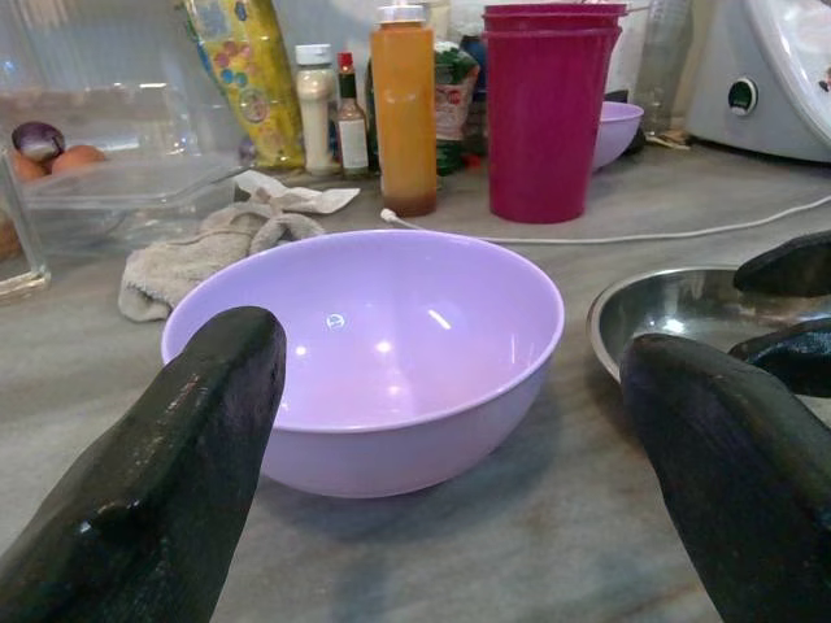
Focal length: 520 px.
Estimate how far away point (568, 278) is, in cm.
35.3
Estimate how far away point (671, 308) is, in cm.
26.9
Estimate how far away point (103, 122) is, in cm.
52.4
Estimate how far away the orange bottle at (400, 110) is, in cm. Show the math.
True size ≈ 4.9 cm
Endpoints: (377, 111), (434, 110)
Size in the image = √((434 - 377)² + (111 - 110)²) = 57 px
Depth = focal length · true size / size in the image = 520 · 4.9 / 57 = 44.7 cm
